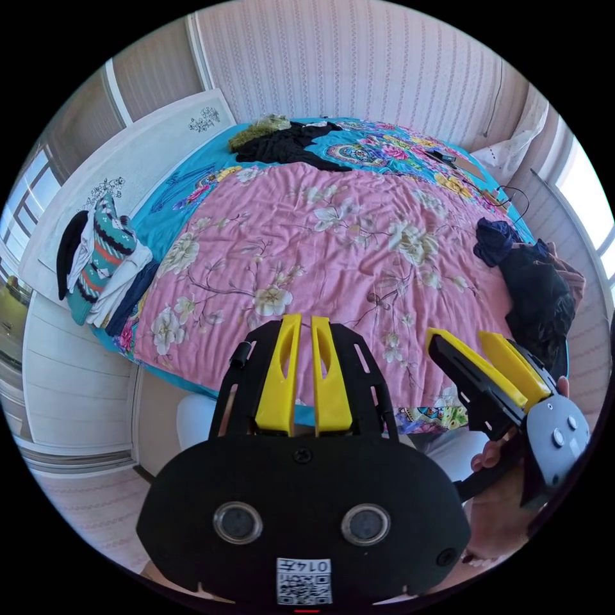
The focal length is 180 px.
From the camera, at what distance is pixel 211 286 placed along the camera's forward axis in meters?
0.437

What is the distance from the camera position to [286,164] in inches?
24.96

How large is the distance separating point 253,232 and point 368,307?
38.9 centimetres

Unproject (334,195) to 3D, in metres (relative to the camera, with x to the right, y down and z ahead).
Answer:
(0.084, -0.404, 0.537)

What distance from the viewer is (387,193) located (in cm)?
54.0

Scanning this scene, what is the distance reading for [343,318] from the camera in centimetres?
39.3

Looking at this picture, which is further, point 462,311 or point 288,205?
point 288,205

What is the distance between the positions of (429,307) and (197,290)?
0.607 m

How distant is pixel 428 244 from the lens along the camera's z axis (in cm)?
45.9

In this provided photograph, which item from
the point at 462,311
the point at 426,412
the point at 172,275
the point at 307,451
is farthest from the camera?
the point at 172,275

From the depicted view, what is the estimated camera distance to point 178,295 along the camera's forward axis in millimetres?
430

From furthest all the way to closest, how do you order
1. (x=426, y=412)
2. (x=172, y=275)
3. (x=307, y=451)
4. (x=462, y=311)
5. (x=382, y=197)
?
(x=382, y=197) → (x=172, y=275) → (x=462, y=311) → (x=426, y=412) → (x=307, y=451)

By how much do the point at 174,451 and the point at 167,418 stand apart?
0.104 metres

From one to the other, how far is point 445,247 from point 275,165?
77.9 centimetres

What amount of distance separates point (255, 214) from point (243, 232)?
0.081 meters

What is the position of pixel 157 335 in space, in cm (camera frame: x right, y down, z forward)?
(-42.4, 6.2, 39.6)

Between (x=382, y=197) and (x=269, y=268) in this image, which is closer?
(x=269, y=268)

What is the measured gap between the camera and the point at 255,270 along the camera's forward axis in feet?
1.457

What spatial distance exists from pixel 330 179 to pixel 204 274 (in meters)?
0.578

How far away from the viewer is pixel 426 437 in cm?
37.2

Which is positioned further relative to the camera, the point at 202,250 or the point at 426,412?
the point at 202,250

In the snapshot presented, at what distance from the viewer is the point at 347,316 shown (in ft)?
1.292

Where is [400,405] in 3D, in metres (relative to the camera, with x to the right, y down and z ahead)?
(0.194, 0.197, 0.326)
